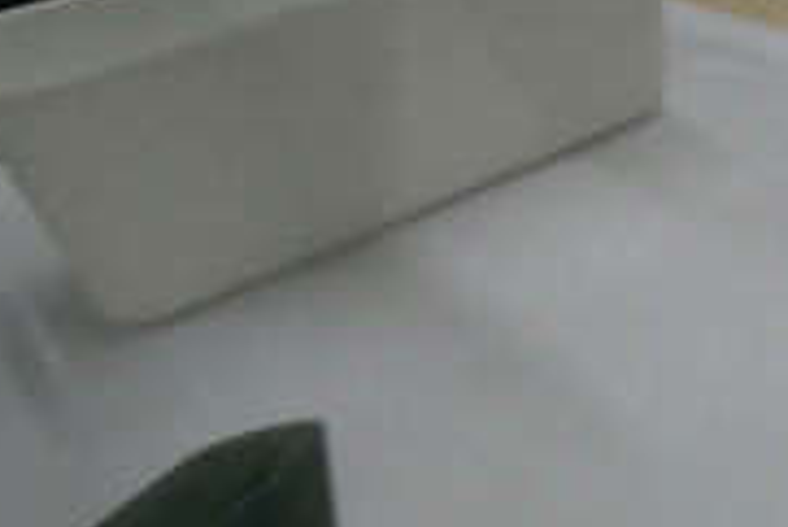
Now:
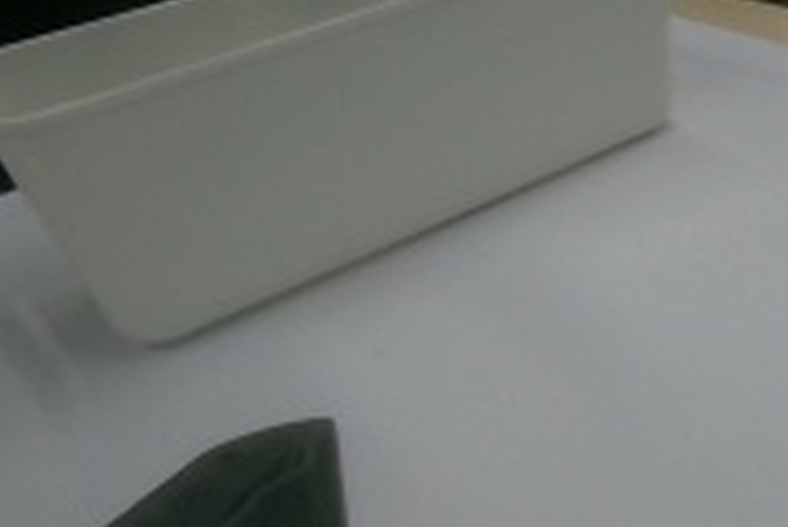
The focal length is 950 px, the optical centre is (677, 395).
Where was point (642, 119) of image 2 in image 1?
[636, 104]
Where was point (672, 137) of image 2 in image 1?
[666, 122]
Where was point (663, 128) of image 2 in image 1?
[658, 113]
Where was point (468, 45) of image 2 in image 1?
[462, 25]
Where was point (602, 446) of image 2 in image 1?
[595, 437]
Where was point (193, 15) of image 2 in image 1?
out of view
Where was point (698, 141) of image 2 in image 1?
[695, 127]
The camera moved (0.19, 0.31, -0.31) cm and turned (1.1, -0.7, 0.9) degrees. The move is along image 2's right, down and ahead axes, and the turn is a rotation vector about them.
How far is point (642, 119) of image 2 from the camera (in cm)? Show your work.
In image 1: (636, 104)
Lens distortion: small
Without the rotation = (636, 104) rotated by (-1.1, 0.7, -0.9) degrees = (643, 125)
Disparity in y = 125 − 119 = 6 px, too small to triangulate
Depth by eye ≈ 44.8 cm
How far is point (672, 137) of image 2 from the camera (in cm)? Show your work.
In image 1: (666, 122)
Lens distortion: small
Without the rotation = (666, 122) rotated by (-1.1, 0.7, -0.9) degrees = (674, 142)
Disparity in y = 142 − 137 = 5 px, too small to triangulate
Depth by eye ≈ 45.6 cm
